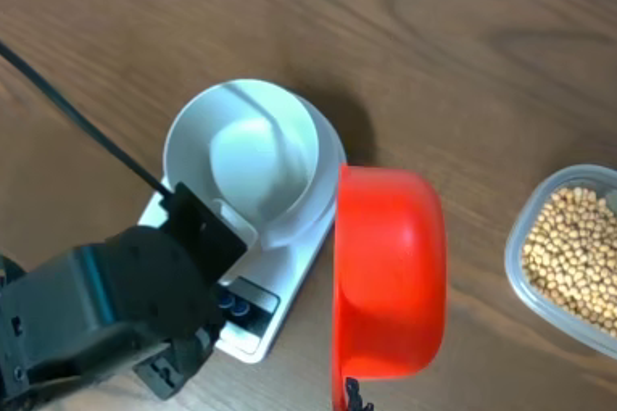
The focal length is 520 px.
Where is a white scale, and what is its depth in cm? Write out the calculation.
Pixel: (253, 152)
Edges: (165, 176), (316, 251)
Apparent size = √((316 − 165)² + (251 − 176)²) = 169 px
Real size ≈ 13.4 cm
Depth = focal length × real size / apparent size = 520 × 13.4 / 169 = 41.2 cm
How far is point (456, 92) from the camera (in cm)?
47.1
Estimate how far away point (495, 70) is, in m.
0.471
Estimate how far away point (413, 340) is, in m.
0.105
